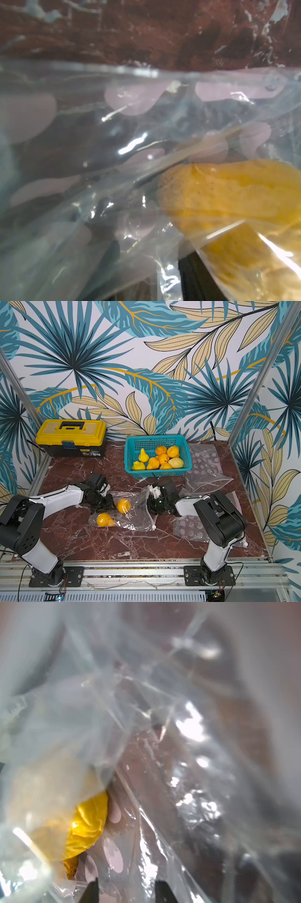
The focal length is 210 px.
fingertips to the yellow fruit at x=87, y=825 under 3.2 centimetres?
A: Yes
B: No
B
